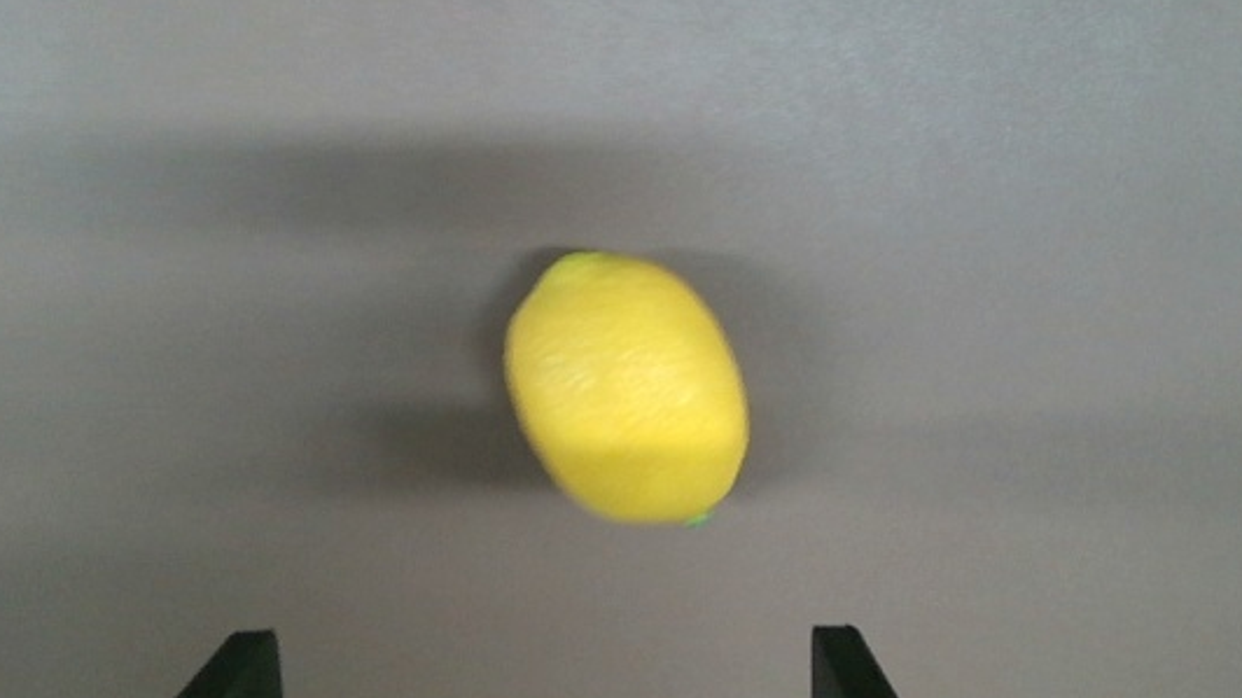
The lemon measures 68 mm across.
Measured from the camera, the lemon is 242 mm away.
